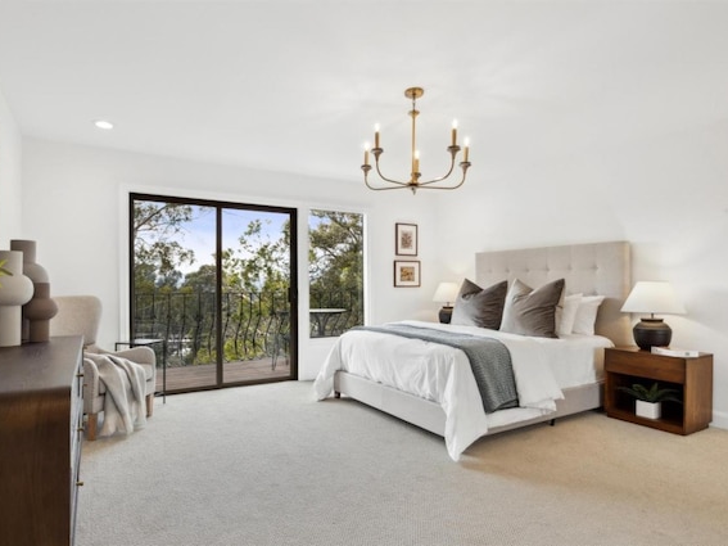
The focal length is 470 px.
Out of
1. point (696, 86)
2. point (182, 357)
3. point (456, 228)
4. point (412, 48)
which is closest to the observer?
point (412, 48)

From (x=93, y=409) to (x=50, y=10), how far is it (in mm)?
2516

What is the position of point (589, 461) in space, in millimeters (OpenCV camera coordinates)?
(1430, 1193, 2925)

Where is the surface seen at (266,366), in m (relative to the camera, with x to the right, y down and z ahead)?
(-1.13, 1.09, 5.53)

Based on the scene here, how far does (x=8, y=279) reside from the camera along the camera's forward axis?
194 cm

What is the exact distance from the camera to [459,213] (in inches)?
243

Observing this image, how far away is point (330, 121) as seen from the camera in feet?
12.1

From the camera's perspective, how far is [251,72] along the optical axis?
285 centimetres

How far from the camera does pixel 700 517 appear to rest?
222cm

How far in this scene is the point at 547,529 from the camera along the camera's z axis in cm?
214

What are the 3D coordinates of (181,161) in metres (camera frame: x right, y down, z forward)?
(-1.86, -1.15, 4.90)

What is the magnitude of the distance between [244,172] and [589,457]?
167 inches

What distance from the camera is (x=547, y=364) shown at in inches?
142

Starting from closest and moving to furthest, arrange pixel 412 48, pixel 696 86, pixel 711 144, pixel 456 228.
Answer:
1. pixel 412 48
2. pixel 696 86
3. pixel 711 144
4. pixel 456 228

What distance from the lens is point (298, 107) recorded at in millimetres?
3403

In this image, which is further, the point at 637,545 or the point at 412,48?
the point at 412,48

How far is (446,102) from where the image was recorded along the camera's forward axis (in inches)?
128

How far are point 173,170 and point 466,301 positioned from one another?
3.31 m

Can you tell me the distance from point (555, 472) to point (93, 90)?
3.79m

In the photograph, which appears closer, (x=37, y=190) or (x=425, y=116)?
(x=425, y=116)

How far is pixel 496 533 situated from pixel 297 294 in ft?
12.4

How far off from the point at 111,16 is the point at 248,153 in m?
2.37

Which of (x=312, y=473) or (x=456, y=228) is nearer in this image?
(x=312, y=473)
